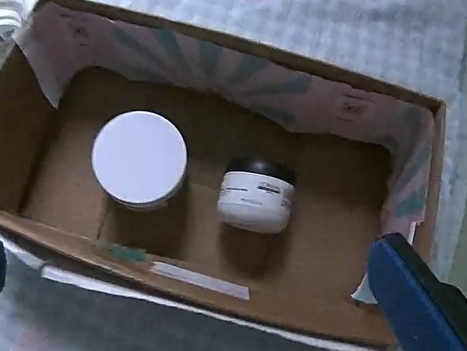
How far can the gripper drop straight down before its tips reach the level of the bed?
~0.205 metres

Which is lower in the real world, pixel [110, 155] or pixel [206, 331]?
pixel [206, 331]

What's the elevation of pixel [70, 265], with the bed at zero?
~0.085 metres

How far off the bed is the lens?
~0.338 metres

